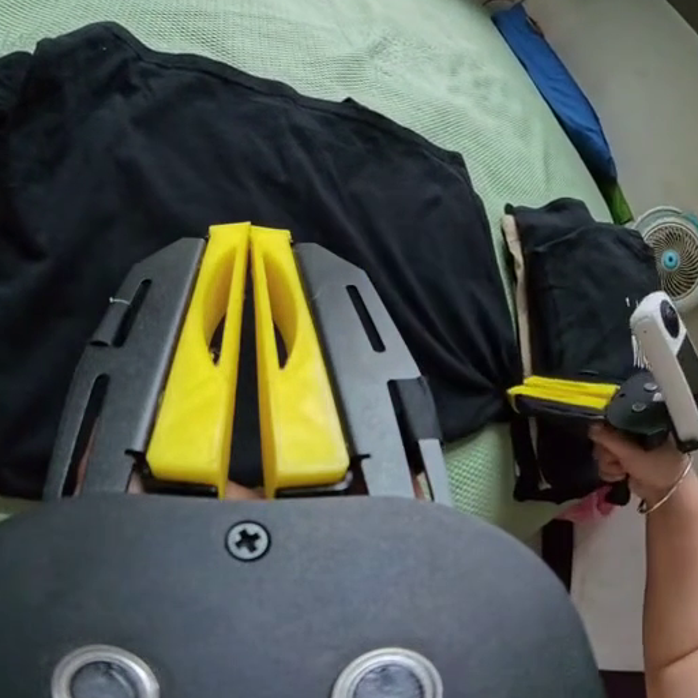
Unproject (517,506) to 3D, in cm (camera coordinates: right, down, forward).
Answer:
(22.5, 21.2, 48.4)

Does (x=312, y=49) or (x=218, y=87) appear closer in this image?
(x=218, y=87)

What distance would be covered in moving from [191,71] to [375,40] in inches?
17.10

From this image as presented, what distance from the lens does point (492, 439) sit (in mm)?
467

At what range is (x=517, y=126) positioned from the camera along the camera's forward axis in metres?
0.81

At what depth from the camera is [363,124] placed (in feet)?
1.47

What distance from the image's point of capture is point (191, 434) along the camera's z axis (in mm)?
69

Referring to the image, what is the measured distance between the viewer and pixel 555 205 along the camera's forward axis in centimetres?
51.4

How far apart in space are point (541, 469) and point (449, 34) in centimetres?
101.6

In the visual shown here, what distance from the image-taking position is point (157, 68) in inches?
11.40

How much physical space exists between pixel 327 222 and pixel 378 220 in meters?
0.07

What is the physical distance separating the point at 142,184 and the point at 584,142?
132.8 cm

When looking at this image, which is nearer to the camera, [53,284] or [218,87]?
[53,284]

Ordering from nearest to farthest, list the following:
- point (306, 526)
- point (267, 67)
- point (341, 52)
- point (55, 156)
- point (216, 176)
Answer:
point (306, 526) → point (55, 156) → point (216, 176) → point (267, 67) → point (341, 52)

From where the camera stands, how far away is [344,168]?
413 mm

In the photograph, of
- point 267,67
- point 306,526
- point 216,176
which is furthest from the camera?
point 267,67

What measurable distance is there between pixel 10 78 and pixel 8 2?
0.20m

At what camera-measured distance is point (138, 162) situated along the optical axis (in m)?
0.26

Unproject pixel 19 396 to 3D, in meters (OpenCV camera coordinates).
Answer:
(-0.214, 0.045, 0.198)

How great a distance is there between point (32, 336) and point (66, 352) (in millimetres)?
27

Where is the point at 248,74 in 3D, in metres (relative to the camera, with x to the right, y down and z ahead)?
(-0.106, -0.319, 0.363)

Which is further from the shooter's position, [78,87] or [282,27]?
[282,27]

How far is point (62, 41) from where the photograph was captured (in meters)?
0.20
